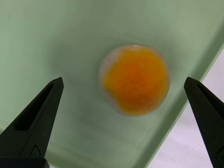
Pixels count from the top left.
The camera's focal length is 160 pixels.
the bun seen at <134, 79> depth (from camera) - 12.2 cm
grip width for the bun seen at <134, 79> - 5.8 cm
